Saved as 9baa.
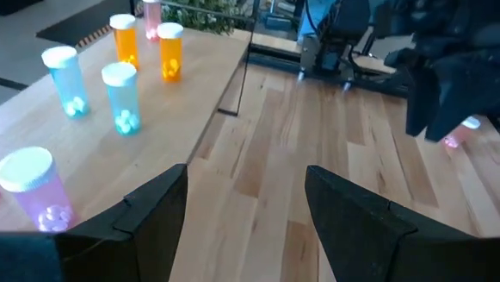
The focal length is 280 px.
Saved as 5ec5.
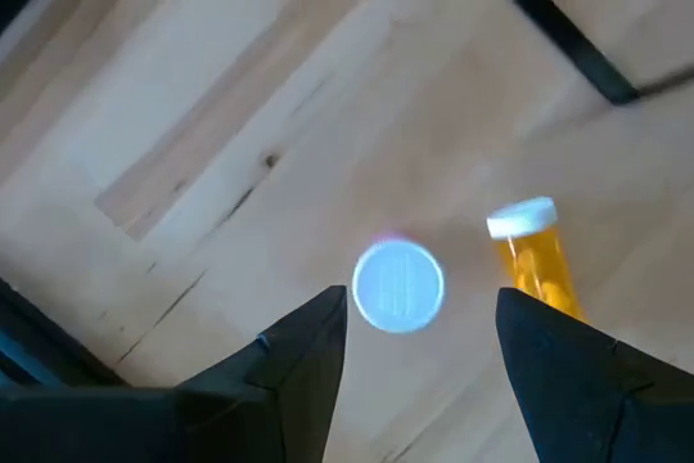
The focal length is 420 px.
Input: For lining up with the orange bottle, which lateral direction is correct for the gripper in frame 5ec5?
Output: right
